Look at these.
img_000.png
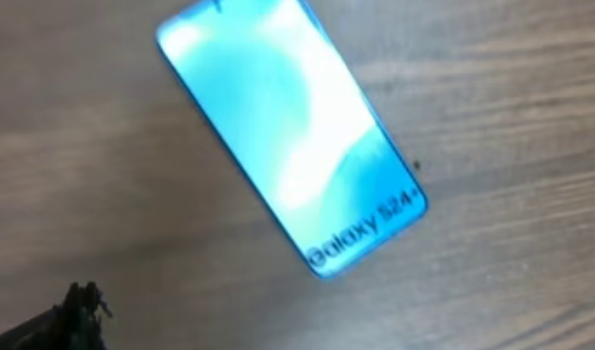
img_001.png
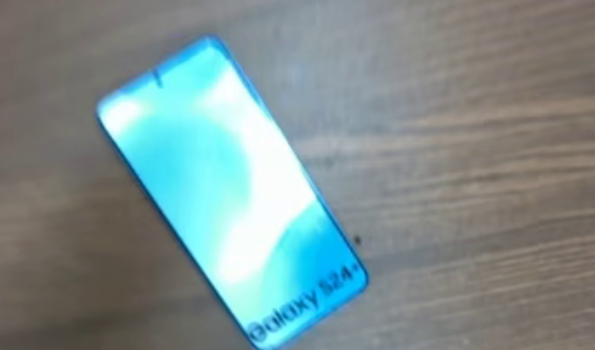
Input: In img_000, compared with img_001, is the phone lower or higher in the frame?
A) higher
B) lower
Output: A
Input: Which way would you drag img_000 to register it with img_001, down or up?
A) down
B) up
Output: A
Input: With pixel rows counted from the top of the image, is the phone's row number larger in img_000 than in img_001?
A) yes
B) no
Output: B
